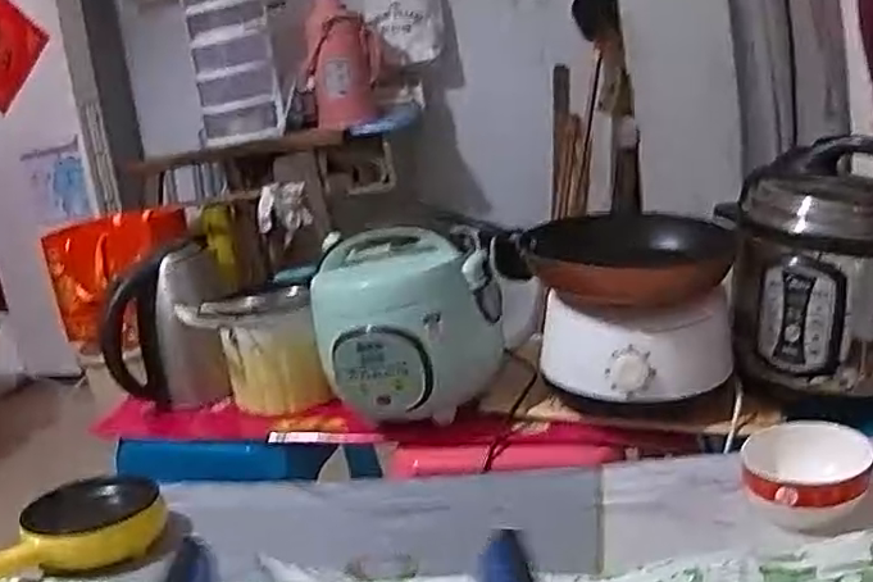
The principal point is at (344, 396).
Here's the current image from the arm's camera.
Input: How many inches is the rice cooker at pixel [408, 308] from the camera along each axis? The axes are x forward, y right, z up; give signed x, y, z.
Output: (33.4, 2.5, 2.0)
